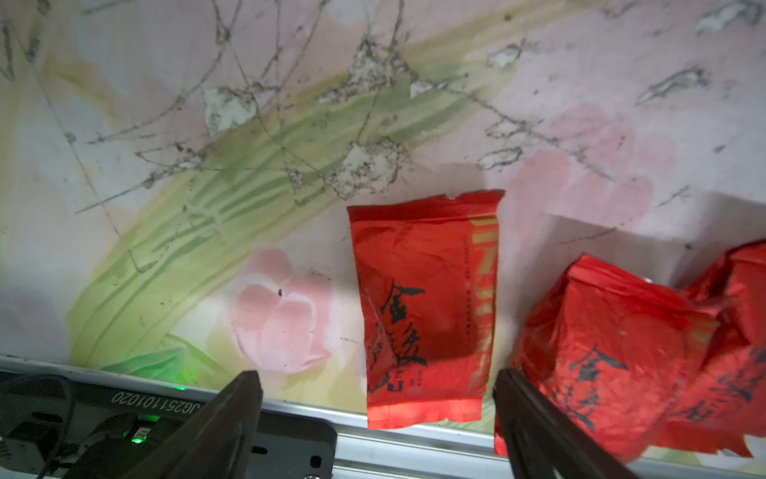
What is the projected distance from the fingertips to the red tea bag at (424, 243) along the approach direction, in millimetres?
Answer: 21 millimetres.
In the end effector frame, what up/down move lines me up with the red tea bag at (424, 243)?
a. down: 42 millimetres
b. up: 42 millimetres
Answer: b.
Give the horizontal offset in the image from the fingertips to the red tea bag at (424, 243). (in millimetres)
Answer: Right: 16 millimetres.
